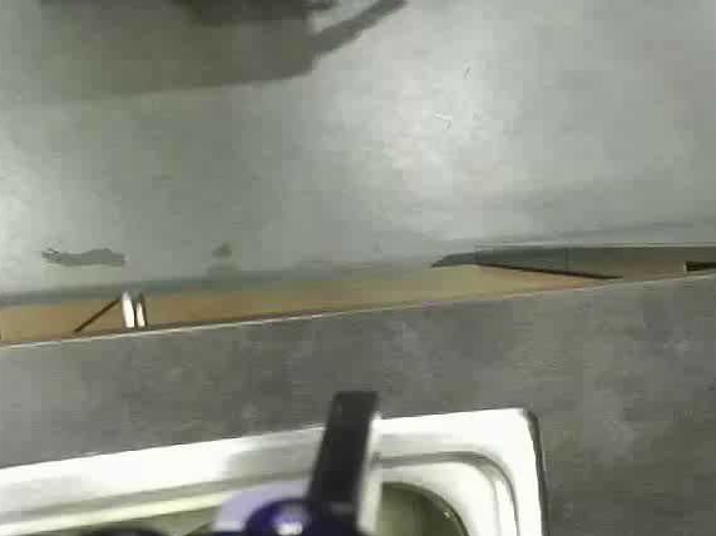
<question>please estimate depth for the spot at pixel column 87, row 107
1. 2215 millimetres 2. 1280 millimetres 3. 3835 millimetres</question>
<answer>2</answer>
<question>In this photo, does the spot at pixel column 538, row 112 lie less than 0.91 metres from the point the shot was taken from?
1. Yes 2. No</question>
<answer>2</answer>
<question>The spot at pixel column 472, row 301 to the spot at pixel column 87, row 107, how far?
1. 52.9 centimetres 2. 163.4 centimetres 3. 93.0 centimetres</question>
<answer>3</answer>
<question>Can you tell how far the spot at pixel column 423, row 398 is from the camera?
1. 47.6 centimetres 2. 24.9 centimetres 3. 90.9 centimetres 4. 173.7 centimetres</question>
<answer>1</answer>
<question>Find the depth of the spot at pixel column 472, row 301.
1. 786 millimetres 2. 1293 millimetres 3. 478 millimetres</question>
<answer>3</answer>
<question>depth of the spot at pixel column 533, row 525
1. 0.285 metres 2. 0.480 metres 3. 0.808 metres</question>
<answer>2</answer>
